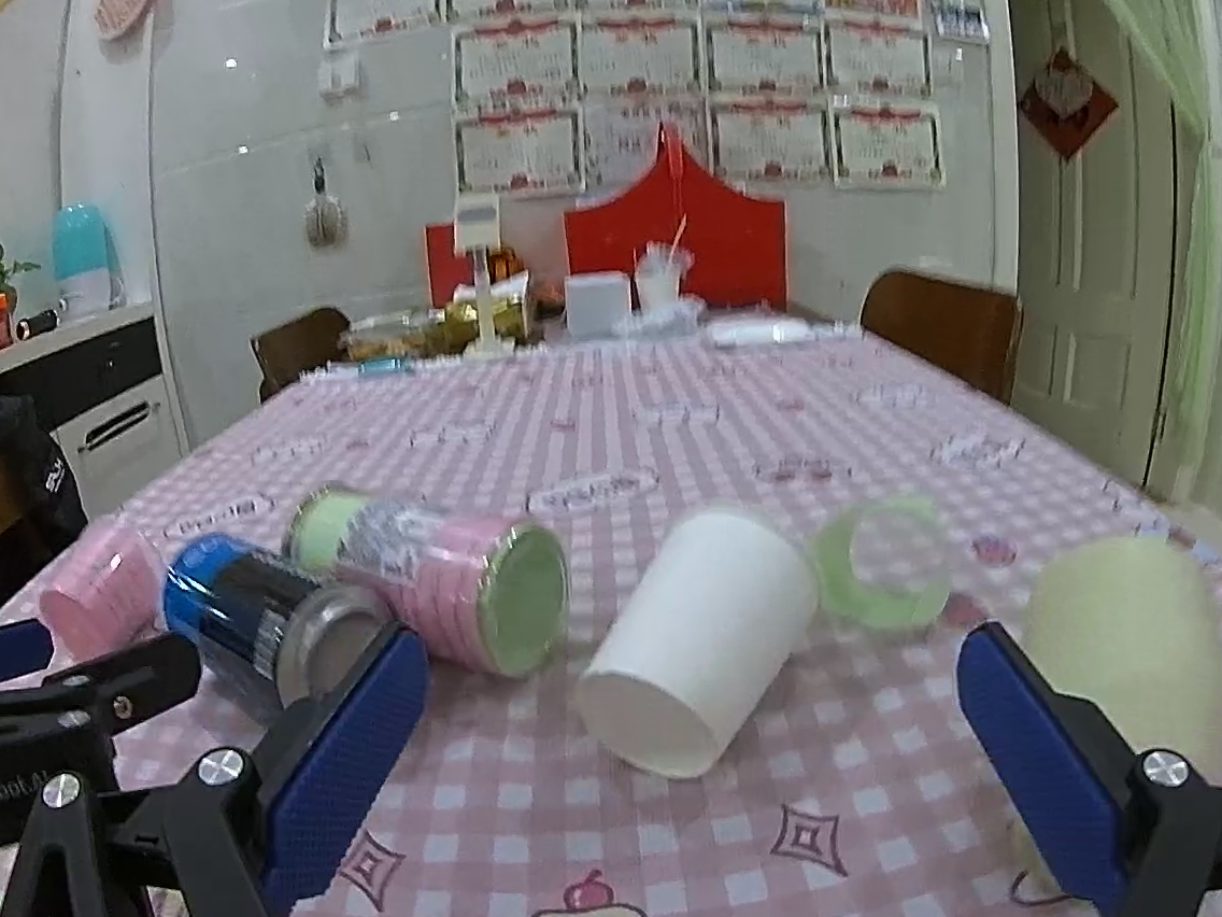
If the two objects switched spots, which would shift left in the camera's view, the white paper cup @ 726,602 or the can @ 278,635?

The white paper cup

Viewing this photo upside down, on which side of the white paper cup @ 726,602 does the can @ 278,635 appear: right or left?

Right

